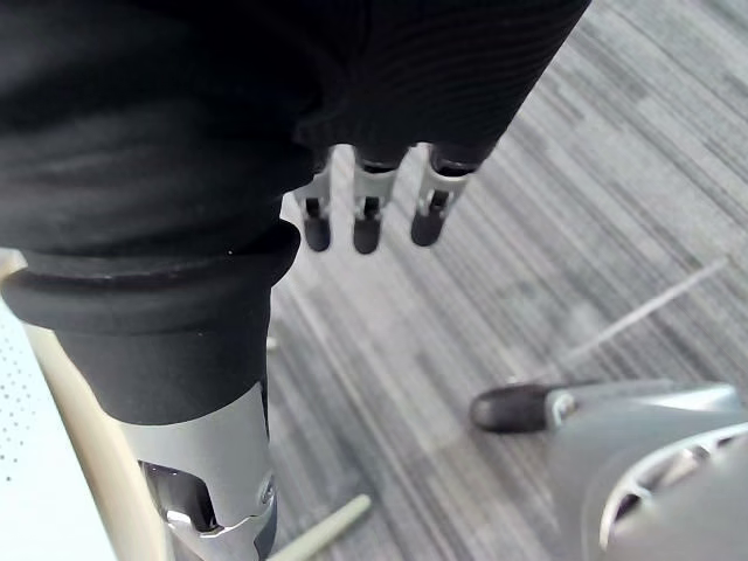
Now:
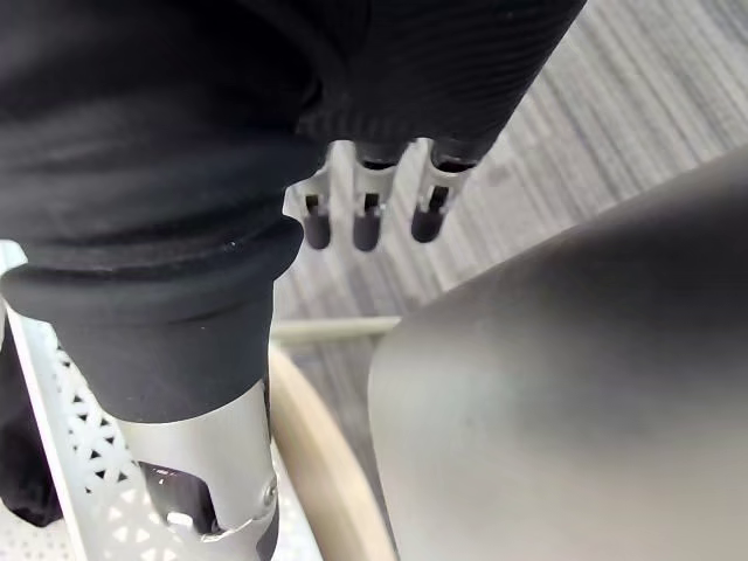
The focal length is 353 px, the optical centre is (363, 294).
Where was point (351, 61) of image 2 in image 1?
on the gripper
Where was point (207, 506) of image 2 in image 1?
on the gripper
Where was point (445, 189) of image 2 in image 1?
on the gripper
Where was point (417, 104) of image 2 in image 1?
on the gripper
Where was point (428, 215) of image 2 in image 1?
on the gripper
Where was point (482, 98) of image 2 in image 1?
on the gripper
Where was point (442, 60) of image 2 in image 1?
on the gripper
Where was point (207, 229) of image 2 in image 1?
on the gripper
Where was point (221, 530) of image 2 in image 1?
on the gripper
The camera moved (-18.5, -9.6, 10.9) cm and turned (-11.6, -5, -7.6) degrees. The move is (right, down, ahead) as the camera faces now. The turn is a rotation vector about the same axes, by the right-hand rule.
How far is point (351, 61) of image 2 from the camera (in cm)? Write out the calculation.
Match in image 1: it moves with the camera, so can't triangulate
Estimated depth ≈ 4.8 cm
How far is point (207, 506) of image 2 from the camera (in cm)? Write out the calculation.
Match in image 1: it moves with the camera, so can't triangulate
Estimated depth ≈ 7.2 cm
